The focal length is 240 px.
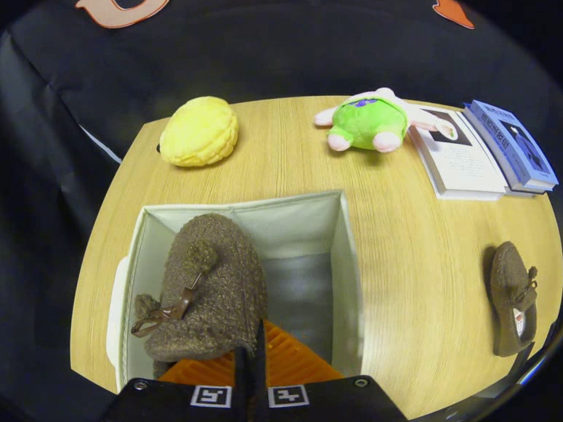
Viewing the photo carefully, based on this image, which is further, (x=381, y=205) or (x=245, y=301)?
(x=381, y=205)

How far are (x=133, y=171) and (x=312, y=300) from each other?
53.1cm

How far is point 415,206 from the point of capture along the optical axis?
1.159 feet

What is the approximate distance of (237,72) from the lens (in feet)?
1.767

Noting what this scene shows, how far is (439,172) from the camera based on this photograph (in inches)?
13.45

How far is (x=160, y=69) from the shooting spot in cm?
50.4

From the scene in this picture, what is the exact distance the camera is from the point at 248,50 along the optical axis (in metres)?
0.473

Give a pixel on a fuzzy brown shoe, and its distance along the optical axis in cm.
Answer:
(208, 287), 11.9 cm

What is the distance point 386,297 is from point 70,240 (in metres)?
0.979

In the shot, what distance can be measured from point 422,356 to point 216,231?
33.8 cm

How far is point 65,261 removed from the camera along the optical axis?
1.917 ft

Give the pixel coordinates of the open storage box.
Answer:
[346,259]

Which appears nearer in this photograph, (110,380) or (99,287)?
(110,380)

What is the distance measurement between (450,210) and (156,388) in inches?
17.64

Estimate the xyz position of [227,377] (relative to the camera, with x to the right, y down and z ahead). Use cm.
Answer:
(-2.0, 7.8, 7.2)

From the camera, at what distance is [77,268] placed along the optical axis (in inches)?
24.93

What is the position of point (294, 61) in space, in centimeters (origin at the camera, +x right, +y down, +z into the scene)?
(4.9, -44.5, 50.2)

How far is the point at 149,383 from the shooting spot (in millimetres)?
52

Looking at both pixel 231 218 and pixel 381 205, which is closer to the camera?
pixel 231 218
